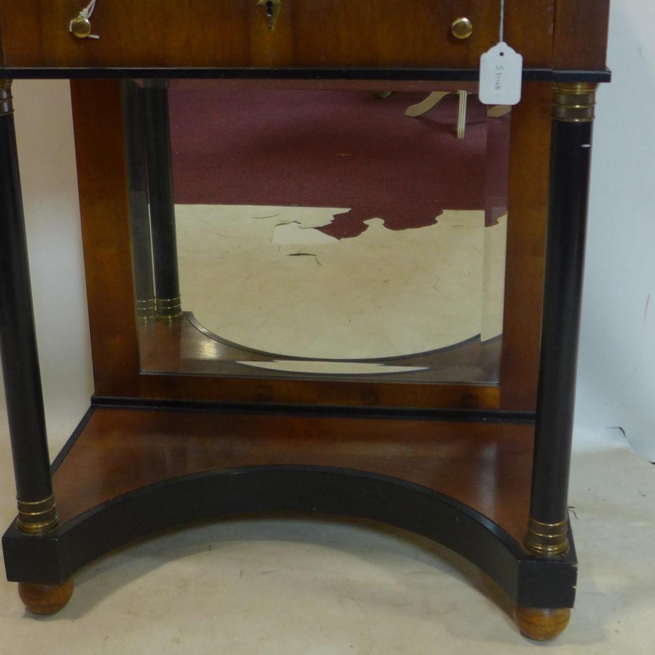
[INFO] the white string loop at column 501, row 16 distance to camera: 160 centimeters
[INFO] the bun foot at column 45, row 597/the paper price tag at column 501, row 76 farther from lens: the bun foot
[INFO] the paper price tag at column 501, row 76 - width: 4 centimeters
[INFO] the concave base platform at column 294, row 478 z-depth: 196 centimeters
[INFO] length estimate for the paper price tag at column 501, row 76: 6 centimeters
